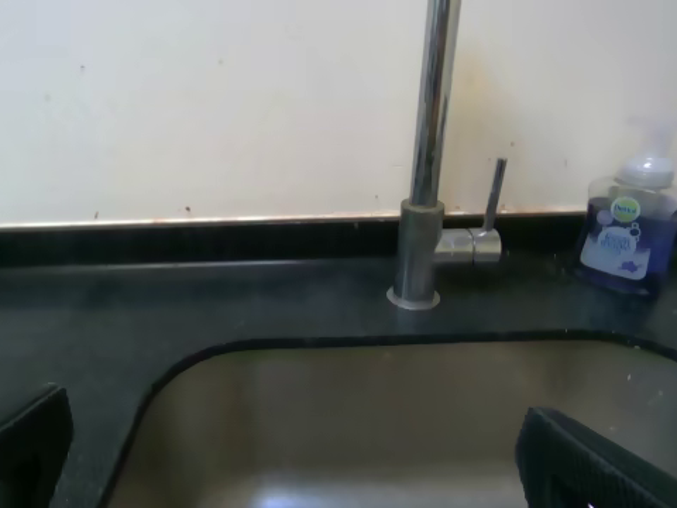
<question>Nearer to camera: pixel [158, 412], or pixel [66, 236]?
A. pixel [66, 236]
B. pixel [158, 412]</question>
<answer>B. pixel [158, 412]</answer>
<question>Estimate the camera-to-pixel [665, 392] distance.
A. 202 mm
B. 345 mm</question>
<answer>B. 345 mm</answer>
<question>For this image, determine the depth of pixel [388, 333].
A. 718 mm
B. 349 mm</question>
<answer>B. 349 mm</answer>
